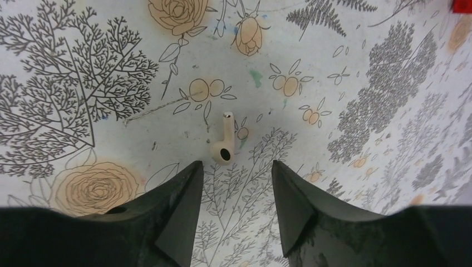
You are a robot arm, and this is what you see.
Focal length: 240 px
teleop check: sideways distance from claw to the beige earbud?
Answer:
0.010 m left
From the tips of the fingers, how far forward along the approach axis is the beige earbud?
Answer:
0.009 m
